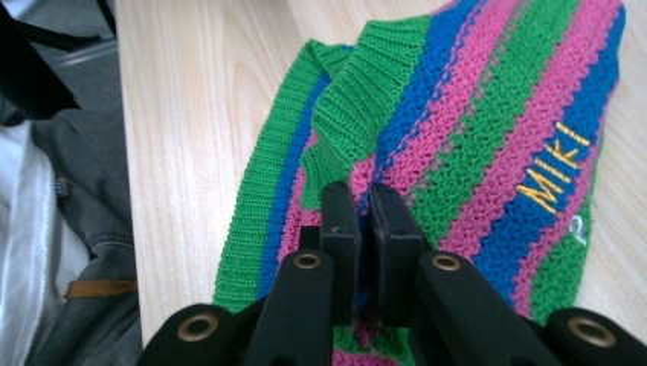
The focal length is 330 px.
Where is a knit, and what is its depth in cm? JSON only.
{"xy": [447, 110], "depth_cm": 10.3}
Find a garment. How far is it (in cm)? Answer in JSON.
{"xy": [43, 250], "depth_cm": 21.6}
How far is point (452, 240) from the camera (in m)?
0.100
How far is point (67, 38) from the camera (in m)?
1.105
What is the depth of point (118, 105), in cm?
102.0
